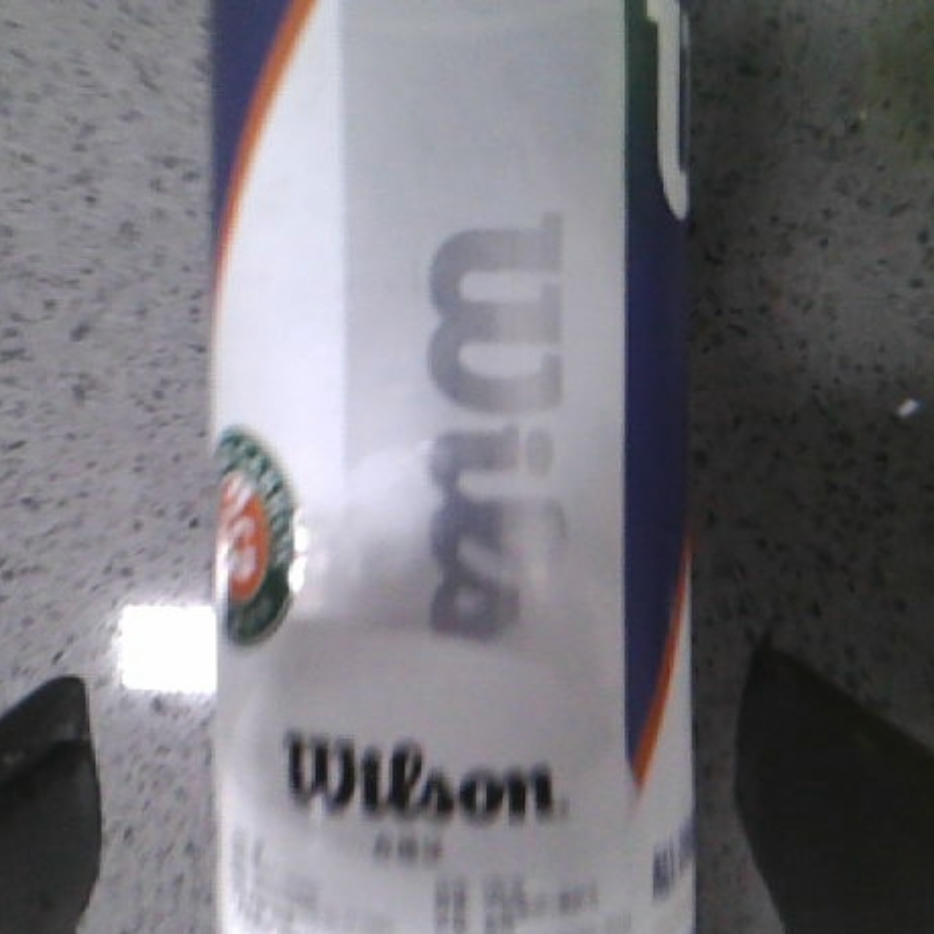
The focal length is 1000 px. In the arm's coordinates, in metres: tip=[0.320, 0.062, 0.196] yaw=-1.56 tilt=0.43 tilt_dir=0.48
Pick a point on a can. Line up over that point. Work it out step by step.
Can: at (456, 782)
Where the gripper would land: (438, 722)
Gap right in the image ≈ 0.002 m
Gap up in the image ≈ -0.007 m
Image right, in the arm's axes = (cos(yaw), sin(yaw)) = (cos(-1.56), sin(-1.56)) = (0.011, -1.000)
Image up, in the arm's axes = (-sin(yaw), cos(yaw)) = (1.000, 0.011)
Move = gap right * image right + gap up * image up = 0.002 * (0.011, -1.000) + (-0.007) * (1.000, 0.011) = (-0.007, -0.002) m
New position = tip + move = (0.320, 0.062) + (-0.007, -0.002) = (0.313, 0.060) m
Length of the move = sqrt((-0.007)^2 + (-0.002)^2) = 0.007 m
Lined up before the move (within 0.02 m)? 0.007 < 0.02, so yes
